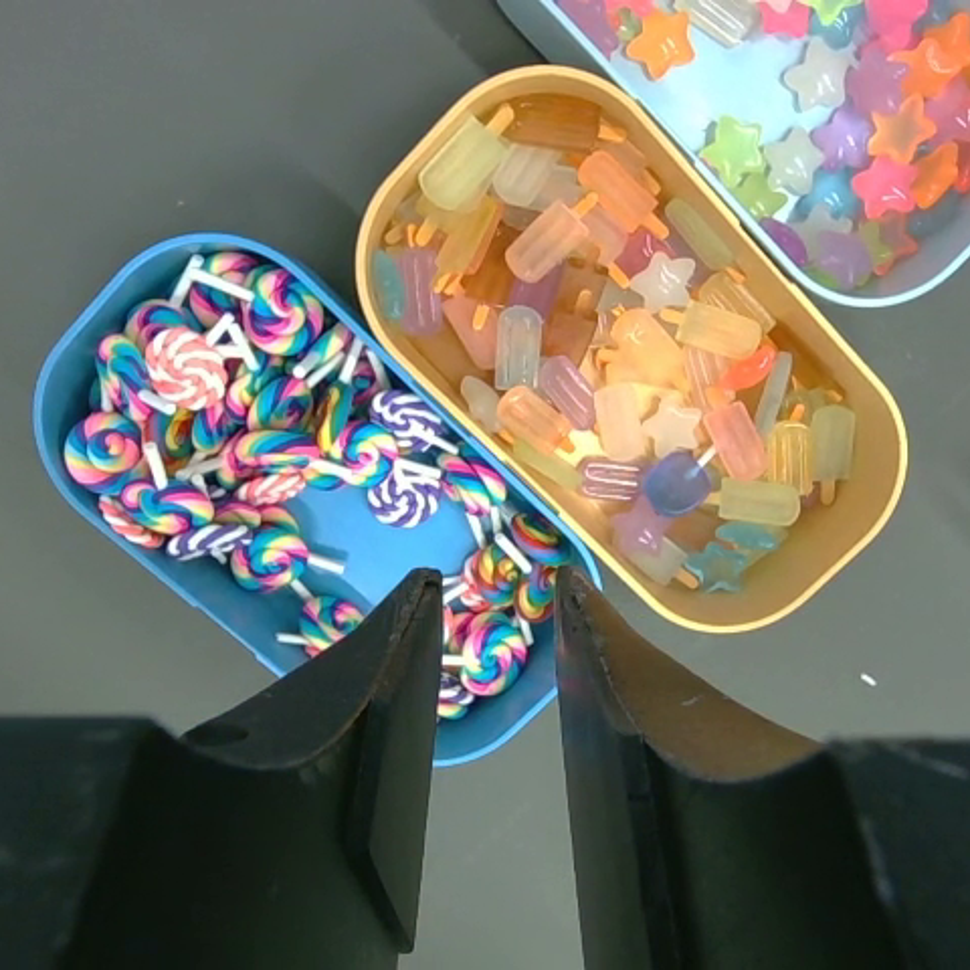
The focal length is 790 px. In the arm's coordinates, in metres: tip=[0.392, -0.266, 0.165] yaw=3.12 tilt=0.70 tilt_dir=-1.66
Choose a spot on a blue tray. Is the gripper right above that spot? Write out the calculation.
Blue tray: pixel (53, 397)
Spot straight below the gripper: (481, 485)
Gap right in the picture ≈ -0.130 m
Gap up in the picture ≈ 0.031 m
Picture right, in the arm's axes = (cos(yaw), sin(yaw)) = (cos(3.12), sin(3.12)) = (-1.000, 0.022)
Picture up, in the arm's axes = (-sin(yaw), cos(yaw)) = (-0.022, -1.000)
Move = gap right × picture right + gap up × picture up = -0.130 × (-1.000, 0.022) + 0.031 × (-0.022, -1.000) = (0.129, -0.034) m
Target = tip + move = (0.392, -0.266) + (0.129, -0.034) = (0.521, -0.300) m
Distance to move = √(0.129² + (-0.034)²) = 0.133 m
Lined up (within 0.02 m)? 0.133 ≥ 0.02, so no
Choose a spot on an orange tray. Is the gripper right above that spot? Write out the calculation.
Orange tray: pixel (845, 558)
Spot straight below the gripper: (481, 485)
Gap right in the picture ≈ 0.120 m
Gap up in the picture ≈ -0.025 m
Picture right, in the arm's axes = (cos(yaw), sin(yaw)) = (cos(3.12), sin(3.12)) = (-1.000, 0.022)
Picture up, in the arm's axes = (-sin(yaw), cos(yaw)) = (-0.022, -1.000)
Move = gap right × picture right + gap up × picture up = 0.120 × (-1.000, 0.022) + (-0.025) × (-0.022, -1.000) = (-0.119, 0.028) m
Target = tip + move = (0.392, -0.266) + (-0.119, 0.028) = (0.273, -0.238) m
Distance to move = √((-0.119)² + 0.028²) = 0.122 m
Lined up (within 0.02 m)? 0.122 ≥ 0.02, so no
